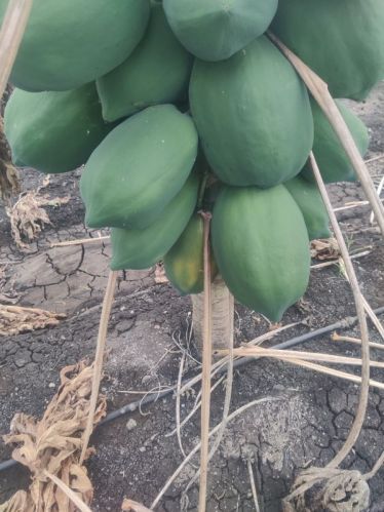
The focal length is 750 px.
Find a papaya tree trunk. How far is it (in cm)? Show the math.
Location: (217, 314)
Opposite edges: (213, 348), (219, 276)
Span in the image = √((219 - 213)² + (348 - 276)²) = 72 px
True span ≈ 14.2 cm
Distance = focal length × true span / span in the image = 750 × 14.2 / 72 = 147.9 cm
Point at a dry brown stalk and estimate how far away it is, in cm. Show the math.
Location: (361, 324)
Opposite edges: (312, 155), (337, 466)
Span in the image = √((337 - 312)² + (466 - 155)²) = 312 px
True span ≈ 46.7 cm
Distance = focal length × true span / span in the image = 750 × 46.7 / 312 = 112.3 cm
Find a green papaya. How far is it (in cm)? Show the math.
Location: (252, 116)
Opposite edges: (235, 54), (271, 186)
Span in the image = √((271 - 235)² + (186 - 54)²) = 137 px
True span ≈ 18.3 cm
Distance = focal length × true span / span in the image = 750 × 18.3 / 137 = 100.2 cm
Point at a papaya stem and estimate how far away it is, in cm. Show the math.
Location: (99, 359)
Opposite edges: (80, 464), (111, 271)
Span in the image = √((111 - 80)² + (464 - 271)²) = 195 px
True span ≈ 33.4 cm
Distance = focal length × true span / span in the image = 750 × 33.4 / 195 = 128.5 cm
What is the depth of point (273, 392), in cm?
156.7
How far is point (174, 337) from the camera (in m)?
1.700
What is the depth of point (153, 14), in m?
0.996
